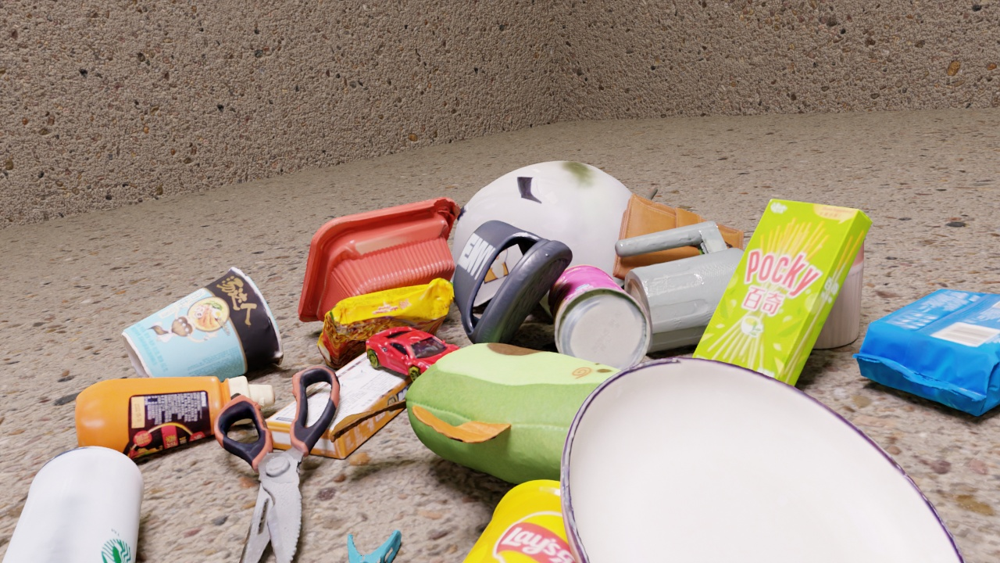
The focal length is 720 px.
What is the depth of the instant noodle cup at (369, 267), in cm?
76.8
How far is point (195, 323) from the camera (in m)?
0.642
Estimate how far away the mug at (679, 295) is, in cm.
67.3
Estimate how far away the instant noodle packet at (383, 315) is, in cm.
71.2
